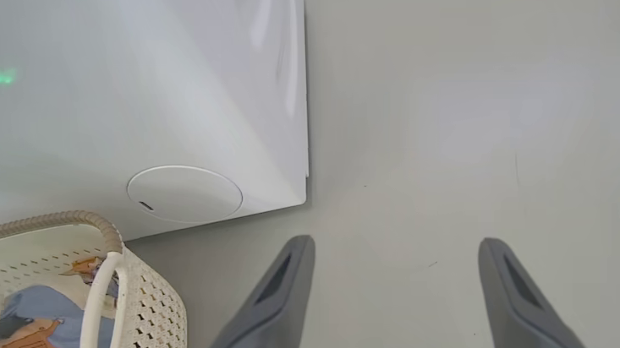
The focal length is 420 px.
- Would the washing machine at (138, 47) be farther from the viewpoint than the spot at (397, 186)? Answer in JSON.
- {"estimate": false}
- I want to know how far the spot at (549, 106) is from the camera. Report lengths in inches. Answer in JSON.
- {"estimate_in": 17.4}
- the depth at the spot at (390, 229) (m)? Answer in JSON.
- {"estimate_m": 0.432}
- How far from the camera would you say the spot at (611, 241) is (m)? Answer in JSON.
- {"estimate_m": 0.344}
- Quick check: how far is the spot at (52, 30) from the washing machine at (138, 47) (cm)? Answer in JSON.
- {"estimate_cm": 4.9}
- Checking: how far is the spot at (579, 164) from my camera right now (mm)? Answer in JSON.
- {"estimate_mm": 394}
